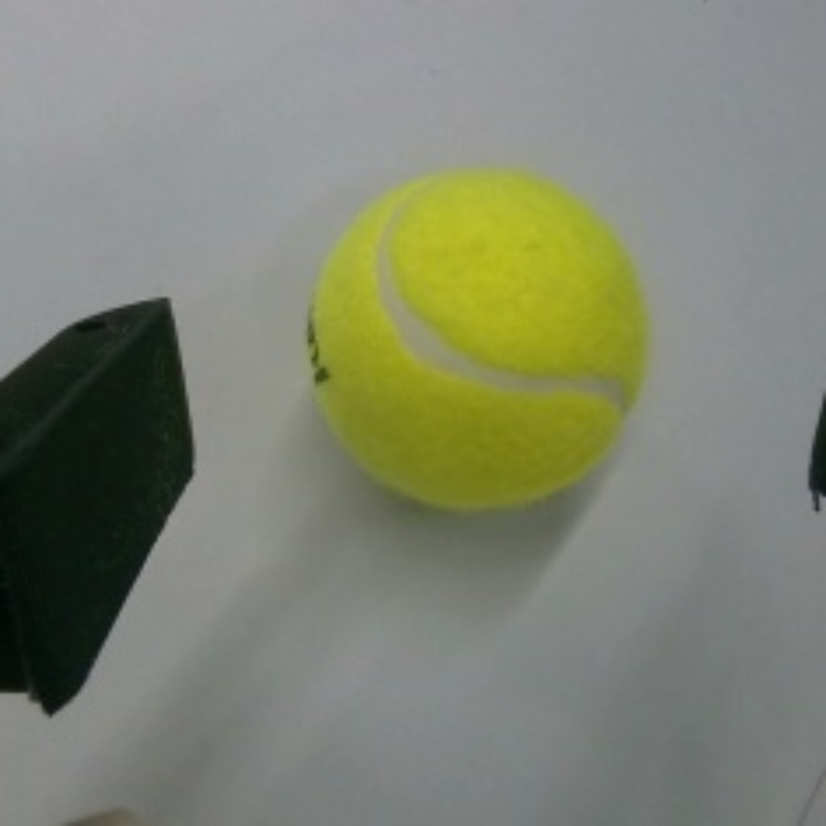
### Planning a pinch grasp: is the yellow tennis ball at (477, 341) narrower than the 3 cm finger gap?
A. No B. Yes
A. No

